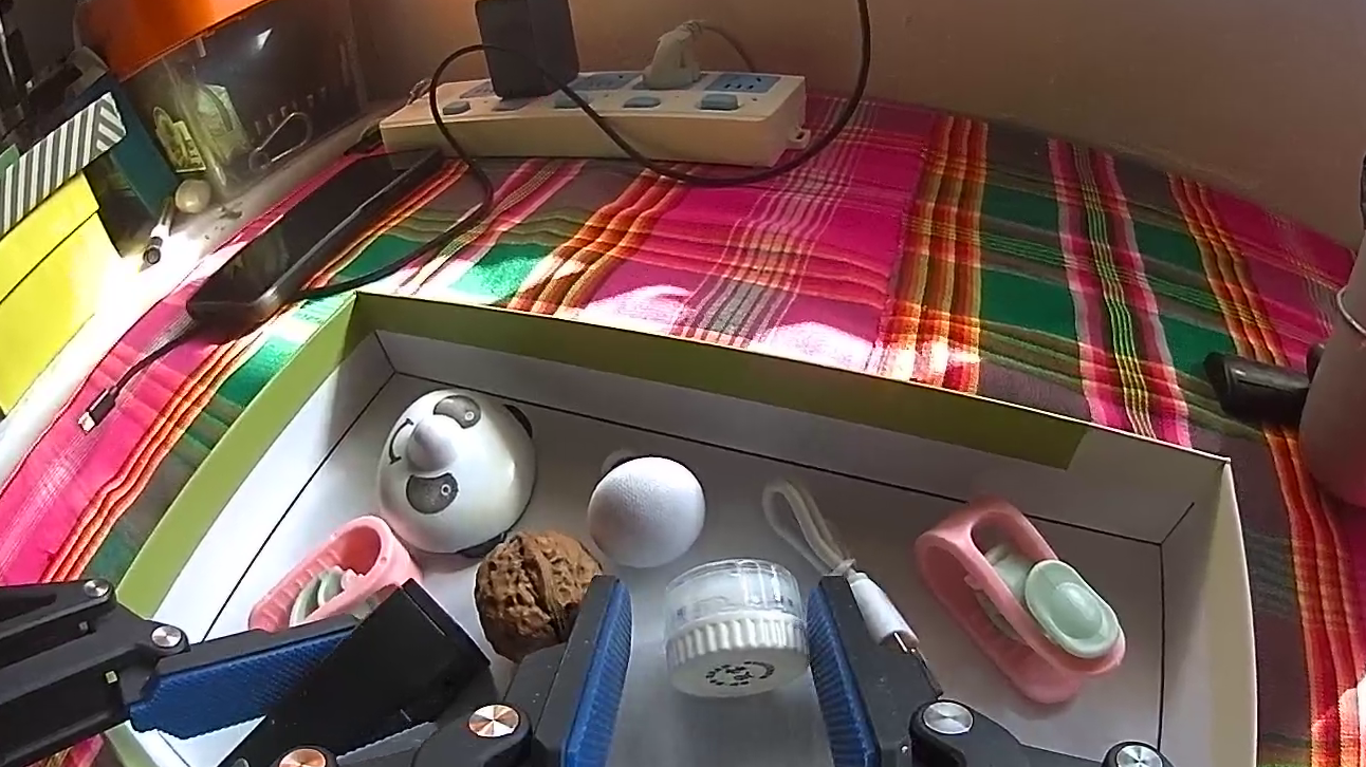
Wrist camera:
Suppose the picture is reflected across a vertical line. Would the power strip then sit to the left or right of the black phone?
1) right 2) left

2)

If an editor dragged the two together until they overlapped, respecting occlusion by depth, which of the power strip or the white ball would get covered?
1) the white ball 2) the power strip

2)

To separate the brown walnut from the black phone by inserting the gripper between them, on which side of the brown walnut does it enter in the image, left or right?
1) left 2) right

1)

Suppose a depth-based mist overlay is applied to the picture. Which of the white panda toy or the power strip would be hidden more by the mist?
1) the white panda toy 2) the power strip

2)

In photo terms, if a rope tied to the white panda toy is pulled rightwards, does the white panda toy move toward the centre or away from the centre?
1) away from the centre 2) toward the centre

2)

